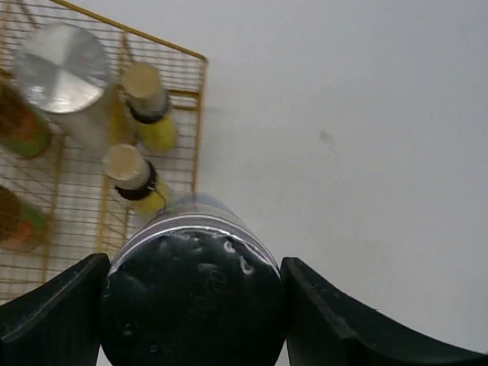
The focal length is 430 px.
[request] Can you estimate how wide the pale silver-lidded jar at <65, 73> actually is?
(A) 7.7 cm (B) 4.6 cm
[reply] A
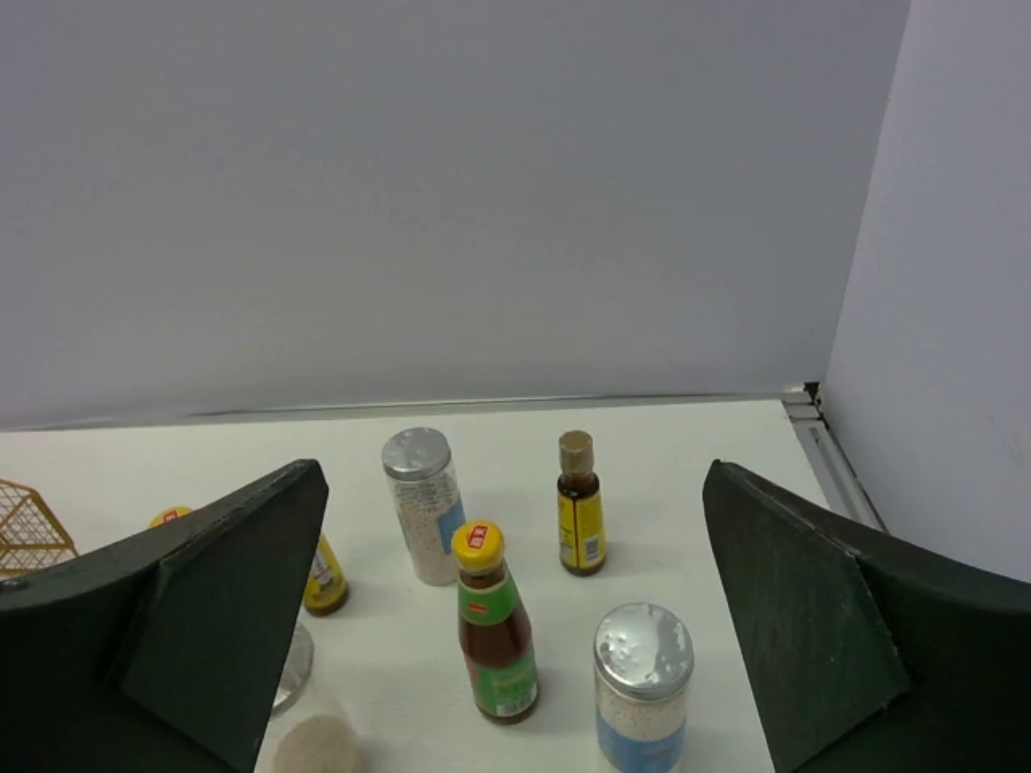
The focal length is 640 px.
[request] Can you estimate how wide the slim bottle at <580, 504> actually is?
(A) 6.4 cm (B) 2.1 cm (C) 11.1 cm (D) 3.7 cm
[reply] D
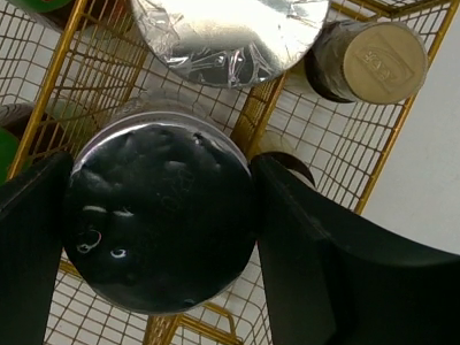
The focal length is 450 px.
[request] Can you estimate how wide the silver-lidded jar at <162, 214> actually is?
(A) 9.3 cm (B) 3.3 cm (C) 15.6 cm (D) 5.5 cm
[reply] D
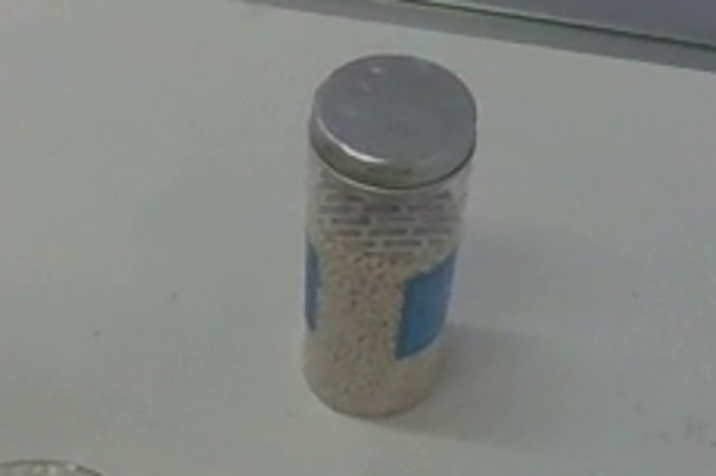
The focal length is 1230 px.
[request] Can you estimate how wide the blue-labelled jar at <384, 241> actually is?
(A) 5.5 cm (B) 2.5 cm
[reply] A
